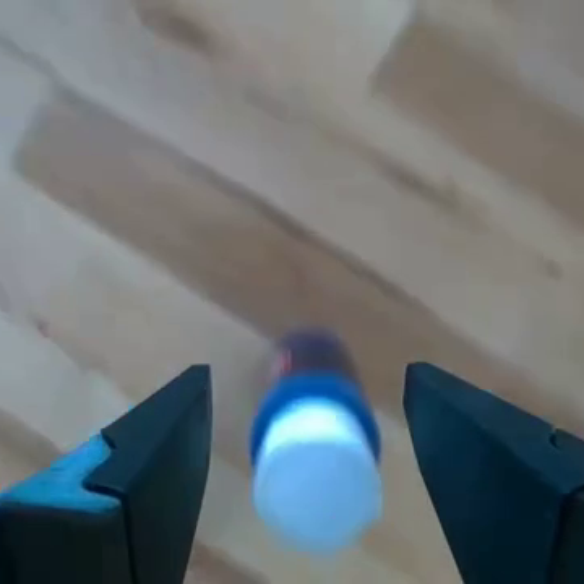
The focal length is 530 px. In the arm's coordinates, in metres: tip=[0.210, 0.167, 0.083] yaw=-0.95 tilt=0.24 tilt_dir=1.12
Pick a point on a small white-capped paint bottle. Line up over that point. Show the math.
Small white-capped paint bottle: pixel (310, 442)
Spot straight below the gripper: (326, 304)
Offset right in the picture ≈ -0.002 m
Offset up in the picture ≈ -0.012 m
Picture right, in the arm's axes = (cos(yaw), sin(yaw)) = (cos(-0.95), sin(-0.95)) = (0.582, -0.813)
Picture up, in the arm's axes = (-sin(yaw), cos(yaw)) = (0.813, 0.582)
Move = offset right × picture right + offset up × picture up = -0.002 × (0.582, -0.813) + (-0.012) × (0.813, 0.582) = (-0.011, -0.005) m
New position = tip + move = (0.210, 0.167) + (-0.011, -0.005) = (0.199, 0.162) m
Distance to move = √((-0.011)² + (-0.005)²) = 0.012 m
Already lined up (within 0.02 m)? 0.012 < 0.02, so yes
